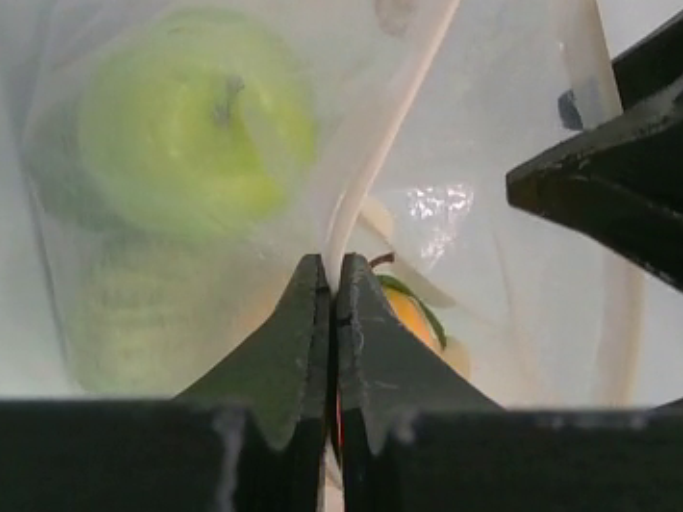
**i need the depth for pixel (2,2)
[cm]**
34.4

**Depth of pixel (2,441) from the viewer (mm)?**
35

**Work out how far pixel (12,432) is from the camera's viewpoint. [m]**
0.035

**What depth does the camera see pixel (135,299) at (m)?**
0.371

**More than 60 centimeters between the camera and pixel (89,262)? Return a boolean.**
false

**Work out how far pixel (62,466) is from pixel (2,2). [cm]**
36.6

